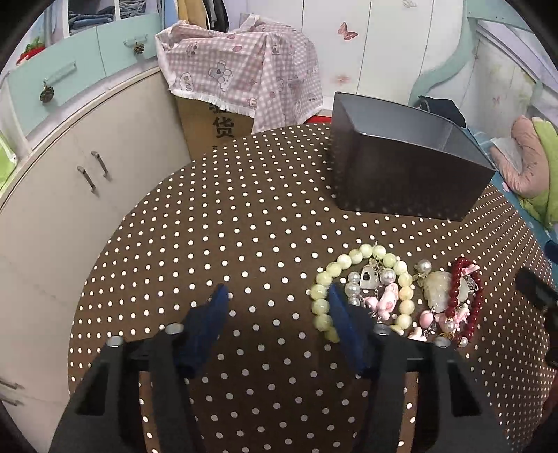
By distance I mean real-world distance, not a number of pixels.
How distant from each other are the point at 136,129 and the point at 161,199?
0.686 m

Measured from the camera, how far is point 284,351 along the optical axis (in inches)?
4.22

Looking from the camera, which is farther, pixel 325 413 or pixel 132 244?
pixel 132 244

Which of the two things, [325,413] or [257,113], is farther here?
[257,113]

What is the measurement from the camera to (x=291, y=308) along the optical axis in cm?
12.3

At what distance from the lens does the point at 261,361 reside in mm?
104

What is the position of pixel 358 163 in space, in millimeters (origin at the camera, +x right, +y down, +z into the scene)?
(52, -47, 131)

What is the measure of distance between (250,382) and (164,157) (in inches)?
37.94

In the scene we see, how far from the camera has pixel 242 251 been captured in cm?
14.6

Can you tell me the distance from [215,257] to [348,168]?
0.110 m

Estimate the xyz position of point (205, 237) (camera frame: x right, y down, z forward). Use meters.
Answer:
(-0.055, 0.002, 0.154)

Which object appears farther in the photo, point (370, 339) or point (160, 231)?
point (160, 231)

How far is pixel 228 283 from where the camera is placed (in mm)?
132

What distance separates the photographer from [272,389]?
0.094 meters

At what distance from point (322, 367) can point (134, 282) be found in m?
0.139

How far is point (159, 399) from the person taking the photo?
39 millimetres

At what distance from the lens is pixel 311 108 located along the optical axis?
104.0 cm
